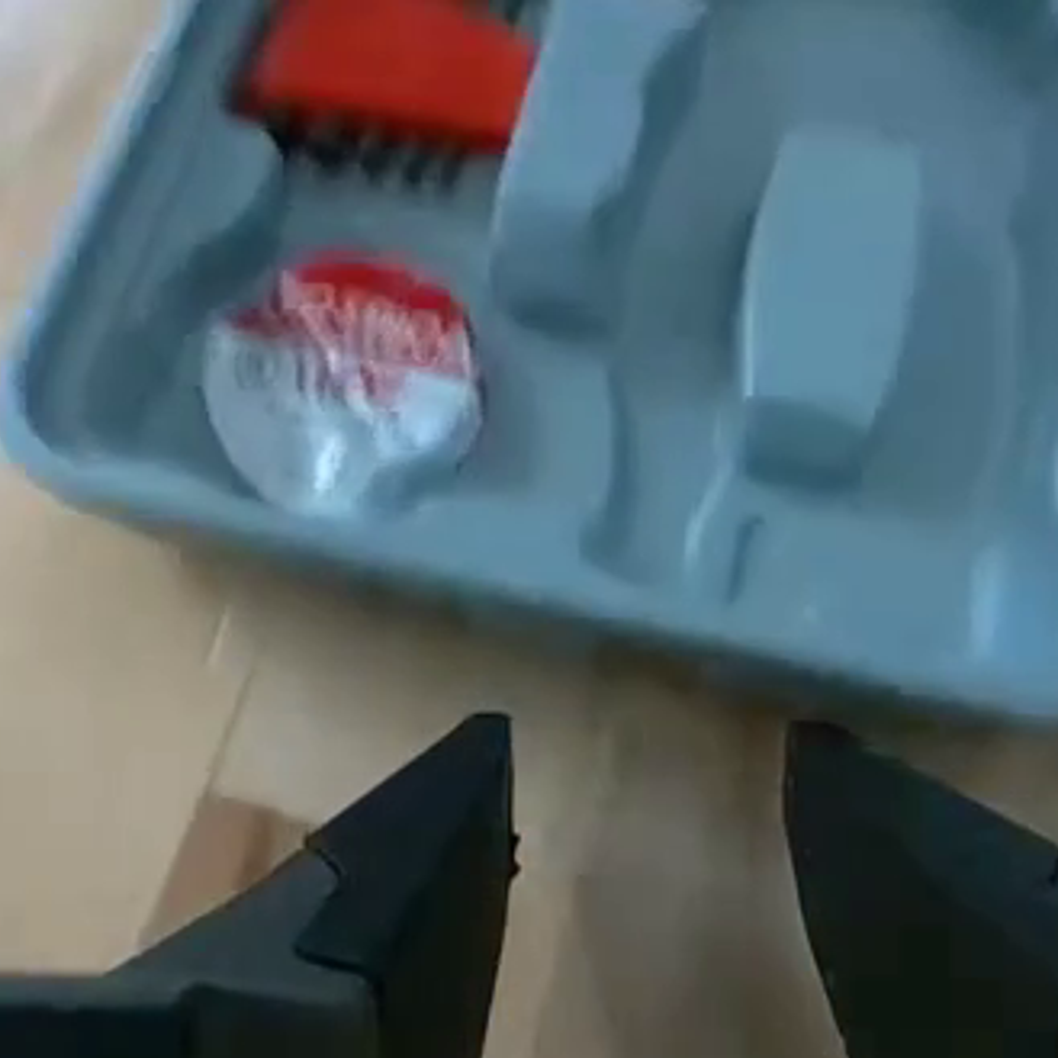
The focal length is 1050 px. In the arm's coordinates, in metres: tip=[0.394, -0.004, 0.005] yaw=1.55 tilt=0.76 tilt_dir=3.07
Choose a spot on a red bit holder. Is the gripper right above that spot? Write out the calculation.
Red bit holder: at (406, 69)
Going straight down, the gripper lands at: (629, 797)
Error right in the image ~ -0.029 m
Error up in the image ~ 0.092 m
Image right, in the arm's axes = (cos(yaw), sin(yaw)) = (cos(1.55), sin(1.55)) = (0.021, 1.000)
Image up, in the arm's axes = (-sin(yaw), cos(yaw)) = (-1.000, 0.021)
Move = error right * image right + error up * image up = -0.029 * (0.021, 1.000) + 0.092 * (-1.000, 0.021) = (-0.093, -0.027) m
Target = tip + move = (0.394, -0.004) + (-0.093, -0.027) = (0.301, -0.031) m
Length of the move = sqrt((-0.093)**2 + (-0.027)**2) = 0.097 m
Lined up (within 0.02 m)? 0.097 >= 0.02, so no
